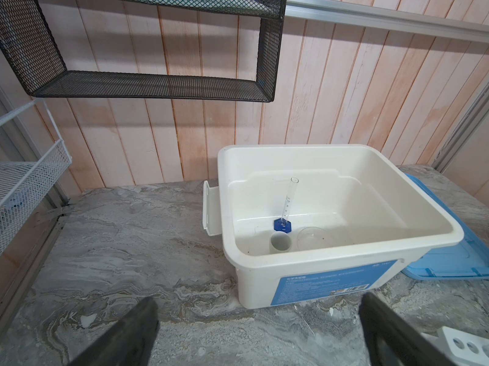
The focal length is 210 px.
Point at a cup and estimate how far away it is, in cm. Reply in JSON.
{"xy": [281, 242], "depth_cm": 41.0}
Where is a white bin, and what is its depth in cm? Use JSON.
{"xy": [256, 278], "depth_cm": 25.2}
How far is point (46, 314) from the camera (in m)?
0.311
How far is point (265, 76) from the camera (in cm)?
35.3
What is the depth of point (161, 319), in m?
0.320
